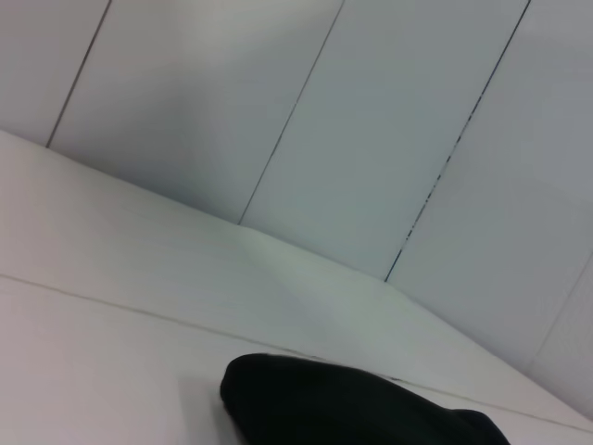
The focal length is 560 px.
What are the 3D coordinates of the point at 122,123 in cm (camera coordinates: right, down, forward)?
(-27.5, -16.8, 93.2)

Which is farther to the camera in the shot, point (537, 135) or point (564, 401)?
point (537, 135)

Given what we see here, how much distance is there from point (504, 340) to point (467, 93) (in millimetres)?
525

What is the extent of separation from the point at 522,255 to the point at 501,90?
361mm

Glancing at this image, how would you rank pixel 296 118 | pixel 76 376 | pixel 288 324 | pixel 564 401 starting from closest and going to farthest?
pixel 76 376 < pixel 288 324 < pixel 564 401 < pixel 296 118

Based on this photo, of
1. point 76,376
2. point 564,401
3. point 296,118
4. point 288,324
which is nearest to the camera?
point 76,376

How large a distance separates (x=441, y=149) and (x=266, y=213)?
415mm

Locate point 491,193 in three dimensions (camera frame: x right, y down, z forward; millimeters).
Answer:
(402, -65, 1132)

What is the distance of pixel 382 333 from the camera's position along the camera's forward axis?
0.761 meters

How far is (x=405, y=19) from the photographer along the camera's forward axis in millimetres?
1118

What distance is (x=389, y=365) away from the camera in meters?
0.624

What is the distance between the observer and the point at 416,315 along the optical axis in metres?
1.036

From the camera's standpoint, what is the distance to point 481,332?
3.510ft

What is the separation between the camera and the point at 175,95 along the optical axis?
960 millimetres

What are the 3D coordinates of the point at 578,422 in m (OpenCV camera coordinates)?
(0.410, 0.279, 0.808)

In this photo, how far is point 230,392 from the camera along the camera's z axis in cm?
35.5

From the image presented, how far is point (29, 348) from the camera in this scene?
0.311 m

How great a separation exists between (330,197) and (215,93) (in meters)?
0.326

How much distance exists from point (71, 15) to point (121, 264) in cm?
49.4

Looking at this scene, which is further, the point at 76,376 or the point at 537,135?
the point at 537,135

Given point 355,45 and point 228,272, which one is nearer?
point 228,272

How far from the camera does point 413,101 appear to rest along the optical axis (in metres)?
1.173

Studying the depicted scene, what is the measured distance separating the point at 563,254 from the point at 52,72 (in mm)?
885
